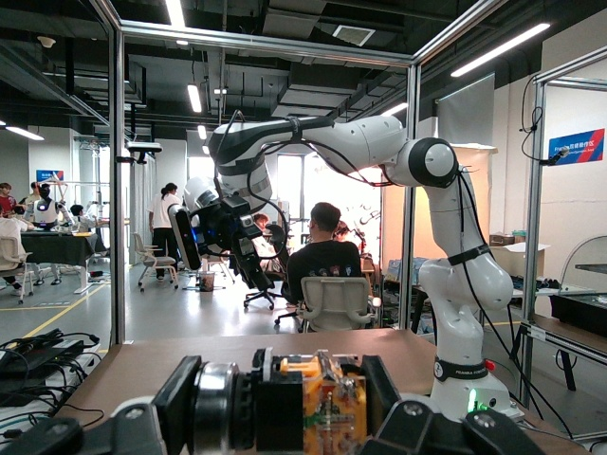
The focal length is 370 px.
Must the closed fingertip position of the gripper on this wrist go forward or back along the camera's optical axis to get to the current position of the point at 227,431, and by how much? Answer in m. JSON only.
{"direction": "back", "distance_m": 0.038}

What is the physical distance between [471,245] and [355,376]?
77.0cm

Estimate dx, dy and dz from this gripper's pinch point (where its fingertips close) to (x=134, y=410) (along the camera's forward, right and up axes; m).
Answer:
(-0.052, -0.043, 0.007)

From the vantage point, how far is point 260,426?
12.9cm

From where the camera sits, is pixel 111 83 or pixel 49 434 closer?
pixel 49 434

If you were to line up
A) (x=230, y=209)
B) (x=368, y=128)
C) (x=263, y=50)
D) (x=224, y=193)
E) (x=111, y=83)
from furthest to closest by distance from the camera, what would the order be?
(x=263, y=50), (x=111, y=83), (x=368, y=128), (x=224, y=193), (x=230, y=209)

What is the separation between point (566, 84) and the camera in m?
1.840

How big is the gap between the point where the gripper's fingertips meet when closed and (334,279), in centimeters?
220.6

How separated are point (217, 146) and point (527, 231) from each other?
1649 millimetres

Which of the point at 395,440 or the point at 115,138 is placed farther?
the point at 115,138

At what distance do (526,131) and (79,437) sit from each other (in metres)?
2.059

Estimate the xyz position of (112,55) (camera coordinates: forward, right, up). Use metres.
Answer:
(1.338, -0.713, 0.648)

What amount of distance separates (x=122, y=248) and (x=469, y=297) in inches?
47.60

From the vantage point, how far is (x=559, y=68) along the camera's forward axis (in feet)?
5.627

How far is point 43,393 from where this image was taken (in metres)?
0.971

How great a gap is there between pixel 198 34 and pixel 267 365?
5.269 ft

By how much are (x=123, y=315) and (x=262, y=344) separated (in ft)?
1.777

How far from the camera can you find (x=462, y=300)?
2.833ft

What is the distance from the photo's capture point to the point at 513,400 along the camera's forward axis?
956 millimetres

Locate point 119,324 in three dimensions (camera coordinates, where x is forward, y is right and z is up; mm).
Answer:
(1377, -707, -351)

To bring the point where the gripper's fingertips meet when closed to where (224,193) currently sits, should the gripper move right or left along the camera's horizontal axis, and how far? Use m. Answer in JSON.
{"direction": "left", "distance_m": 0.140}

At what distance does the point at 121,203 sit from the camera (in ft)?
4.546

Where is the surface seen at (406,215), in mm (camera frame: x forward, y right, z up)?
(1591, 432, 70)

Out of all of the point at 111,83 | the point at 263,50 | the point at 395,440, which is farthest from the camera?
the point at 263,50

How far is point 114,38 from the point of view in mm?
1332

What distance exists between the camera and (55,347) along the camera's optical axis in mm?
1204

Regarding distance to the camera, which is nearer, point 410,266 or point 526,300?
point 410,266
